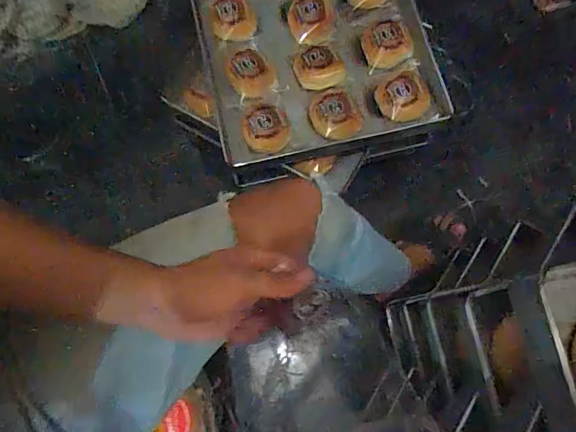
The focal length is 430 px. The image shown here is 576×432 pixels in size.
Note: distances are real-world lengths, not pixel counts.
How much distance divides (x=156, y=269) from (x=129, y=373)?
0.520 feet

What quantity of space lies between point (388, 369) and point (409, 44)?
60.7cm

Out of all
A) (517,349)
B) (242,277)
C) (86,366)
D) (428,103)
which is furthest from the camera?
(428,103)

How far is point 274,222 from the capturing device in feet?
1.488

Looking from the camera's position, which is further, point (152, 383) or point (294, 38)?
point (294, 38)

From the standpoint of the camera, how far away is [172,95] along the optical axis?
0.841m

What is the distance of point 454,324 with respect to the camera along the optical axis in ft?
2.043

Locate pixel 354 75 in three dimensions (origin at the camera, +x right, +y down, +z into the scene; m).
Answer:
(0.127, -0.269, 0.823)

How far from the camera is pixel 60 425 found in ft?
1.367

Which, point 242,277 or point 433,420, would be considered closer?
point 242,277

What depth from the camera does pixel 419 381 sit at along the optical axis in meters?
0.613

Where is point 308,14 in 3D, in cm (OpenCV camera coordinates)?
(4.0, -40.2, 85.5)

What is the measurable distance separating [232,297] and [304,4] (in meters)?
0.705

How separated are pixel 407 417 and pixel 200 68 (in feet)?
2.236

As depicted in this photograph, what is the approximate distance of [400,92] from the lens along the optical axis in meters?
0.796

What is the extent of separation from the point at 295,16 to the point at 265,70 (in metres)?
0.149

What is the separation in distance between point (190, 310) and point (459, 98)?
1.033 meters

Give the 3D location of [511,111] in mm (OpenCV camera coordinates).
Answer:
(531, -248, 1019)

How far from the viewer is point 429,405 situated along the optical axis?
1.949 ft

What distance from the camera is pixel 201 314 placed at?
342 mm

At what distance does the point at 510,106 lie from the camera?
1042 mm

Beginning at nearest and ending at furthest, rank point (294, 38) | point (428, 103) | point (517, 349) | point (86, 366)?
point (86, 366)
point (517, 349)
point (428, 103)
point (294, 38)

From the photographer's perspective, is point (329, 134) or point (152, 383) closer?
point (152, 383)
